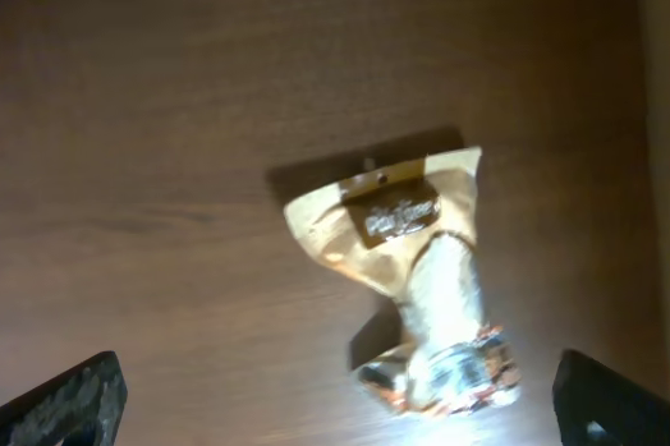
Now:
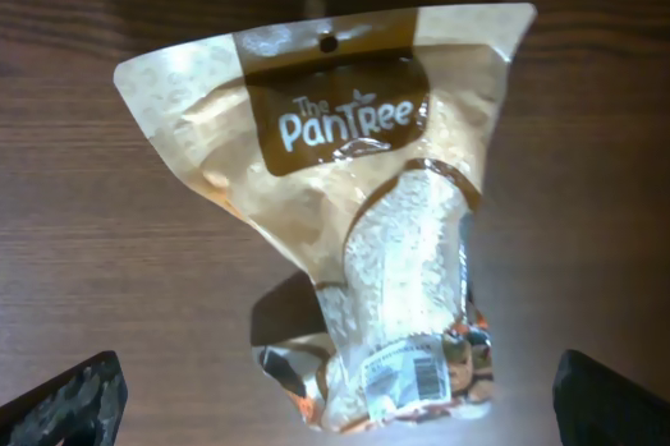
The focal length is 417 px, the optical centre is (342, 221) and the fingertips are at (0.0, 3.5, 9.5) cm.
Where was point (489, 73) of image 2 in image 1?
[464, 182]
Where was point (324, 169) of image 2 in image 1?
[390, 243]
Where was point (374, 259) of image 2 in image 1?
[425, 291]
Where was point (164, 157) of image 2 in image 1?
[306, 249]
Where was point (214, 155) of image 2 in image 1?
[329, 244]
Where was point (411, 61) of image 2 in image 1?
[424, 182]
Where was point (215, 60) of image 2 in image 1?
[327, 196]
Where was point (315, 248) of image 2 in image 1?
[393, 285]
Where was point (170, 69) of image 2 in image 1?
[308, 203]
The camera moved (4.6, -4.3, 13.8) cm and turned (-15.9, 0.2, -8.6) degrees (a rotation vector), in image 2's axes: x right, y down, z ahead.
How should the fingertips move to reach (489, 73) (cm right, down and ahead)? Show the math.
Same point in image 1: (464, 182)
Lens distortion: small
With the camera's turn undone = (464, 182) rotated by (15.9, -0.2, 8.6) degrees = (484, 80)
Parallax in y = 80 - 73 = 7 px, too small to triangulate
Depth by eye ~ 17.1 cm
Right of the camera = (x - centre x) * depth / focal length = (489 - 342) * 17.1 / 417 = 6.0 cm
Down from the camera = (y - centre y) * depth / focal length = (73 - 221) * 17.1 / 417 = -6.1 cm
Offset = (right, down, depth) - fingertips = (6.0, -6.1, 17.1) - (0.0, 3.5, 9.5) = (6.0, -9.6, 7.6) cm
If I closed now, would that point be between the fingertips? no
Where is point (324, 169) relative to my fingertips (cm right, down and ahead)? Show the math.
Same point in image 1: (390, 243)
Lens distortion: small
With the camera's turn undone = (390, 243) rotated by (15.9, -0.2, 8.6) degrees = (394, 133)
Parallax in x = 394 - 324 = 70 px
Pixels from centre = 394 - 342 = 52 px
Depth = (focal length * move right - pixels from centre * move ahead) / parallax = (417 * 4.6 - 52 * 13.8) / 70 = (1918.2 - 717.6) / 70 = 1200.6 / 70 = 17.2 cm
Right of the camera = (x - centre x) * depth / focal length = (324 - 342) * 17.2 / 417 = -0.7 cm
Down from the camera = (y - centre y) * depth / focal length = (169 - 221) * 17.2 / 417 = -2.1 cm
Offset = (right, down, depth) - fingertips = (-0.7, -2.1, 17.2) - (0.0, 3.5, 9.5) = (-0.7, -5.6, 7.7) cm
If I closed now, would that point be between the fingertips? no
